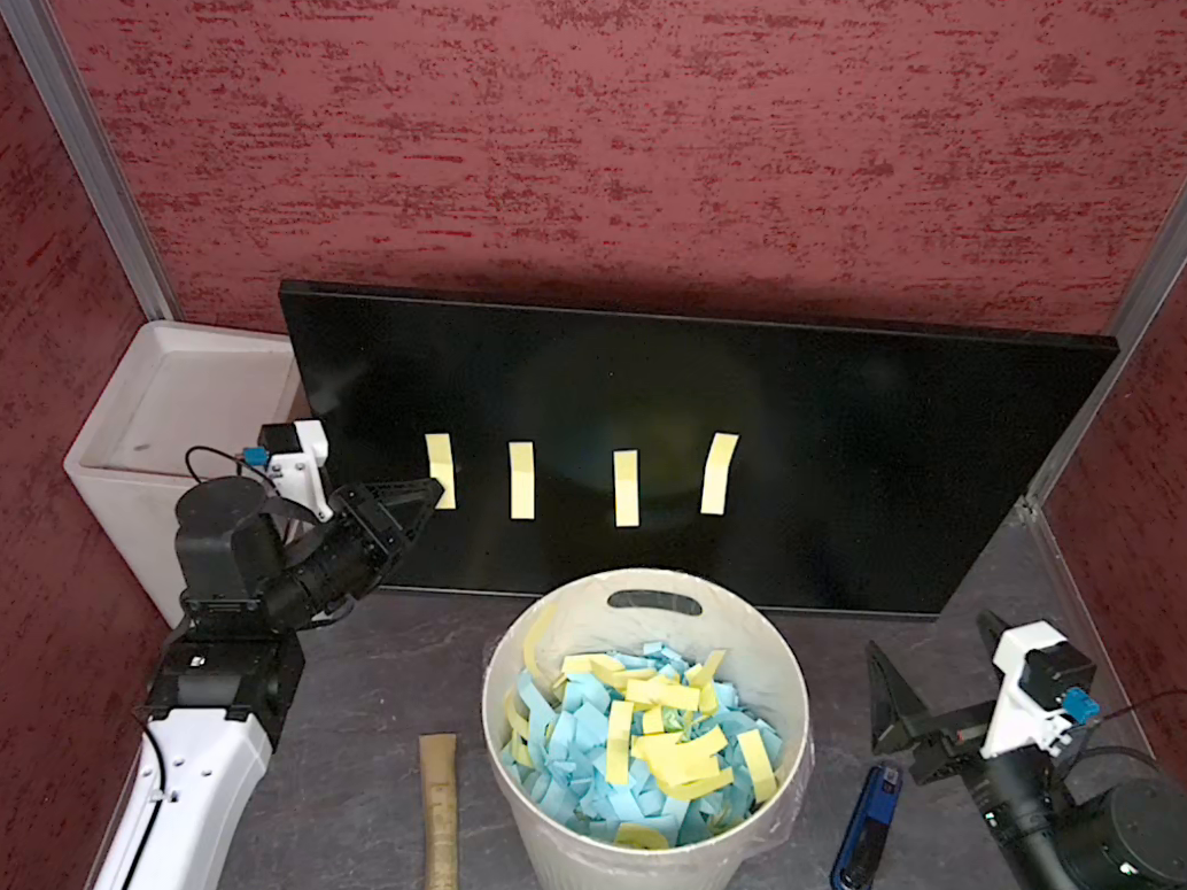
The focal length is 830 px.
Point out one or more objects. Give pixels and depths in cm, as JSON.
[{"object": "black flat monitor", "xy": [809, 456], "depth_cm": 123.6}, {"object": "pile of discarded notes", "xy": [645, 745], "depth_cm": 70.2}, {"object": "white plastic drawer unit", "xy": [180, 411], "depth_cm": 98.8}]
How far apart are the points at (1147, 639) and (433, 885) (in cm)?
90.3
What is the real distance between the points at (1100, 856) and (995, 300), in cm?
78.1
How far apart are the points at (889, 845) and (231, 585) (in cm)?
70.9
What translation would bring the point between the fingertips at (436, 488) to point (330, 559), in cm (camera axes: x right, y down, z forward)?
-6.0, 6.1, -9.7
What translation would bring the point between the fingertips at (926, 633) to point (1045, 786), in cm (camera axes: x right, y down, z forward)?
4.1, 9.1, -9.0
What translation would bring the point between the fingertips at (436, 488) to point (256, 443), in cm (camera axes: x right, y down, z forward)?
-13.3, -3.1, -5.5
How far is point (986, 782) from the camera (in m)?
0.550
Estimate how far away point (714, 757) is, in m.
0.709
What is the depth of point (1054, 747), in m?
0.517
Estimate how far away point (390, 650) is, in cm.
104.8
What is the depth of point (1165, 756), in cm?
100.5
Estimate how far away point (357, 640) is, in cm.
106.0
